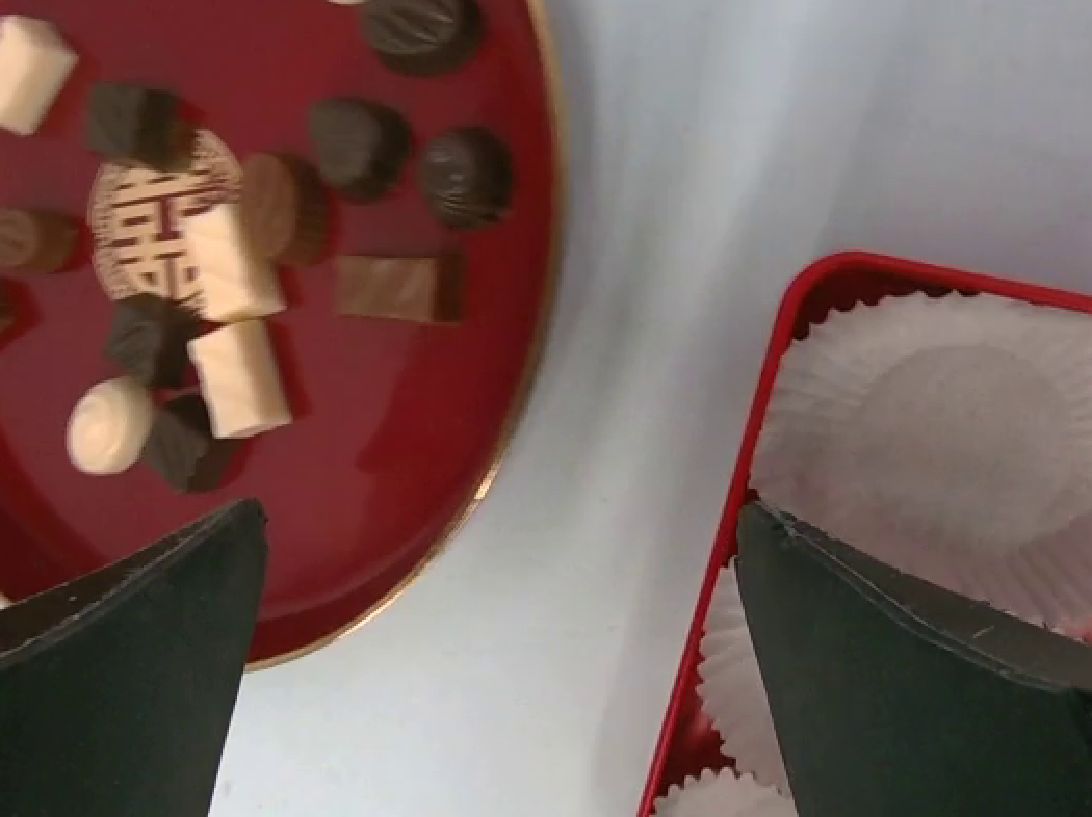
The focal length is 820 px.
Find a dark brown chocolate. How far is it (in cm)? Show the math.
Location: (423, 25)
Edge pixels: (362, 27), (481, 27)
Apparent size = 481 - 362 = 119 px
Actual size: about 3.4 cm
Distance = focal length * actual size / apparent size = 820 * 3.4 / 119 = 23.4 cm
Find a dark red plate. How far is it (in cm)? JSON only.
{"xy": [392, 452], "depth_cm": 25.5}
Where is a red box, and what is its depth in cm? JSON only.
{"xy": [849, 277], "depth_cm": 19.2}
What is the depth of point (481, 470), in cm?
22.3
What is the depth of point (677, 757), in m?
0.215
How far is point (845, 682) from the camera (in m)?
0.102
